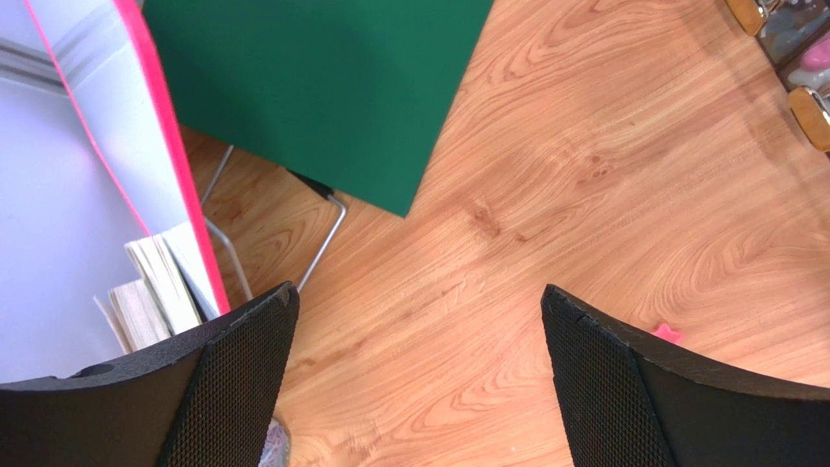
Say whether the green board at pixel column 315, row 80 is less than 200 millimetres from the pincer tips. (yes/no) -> No.
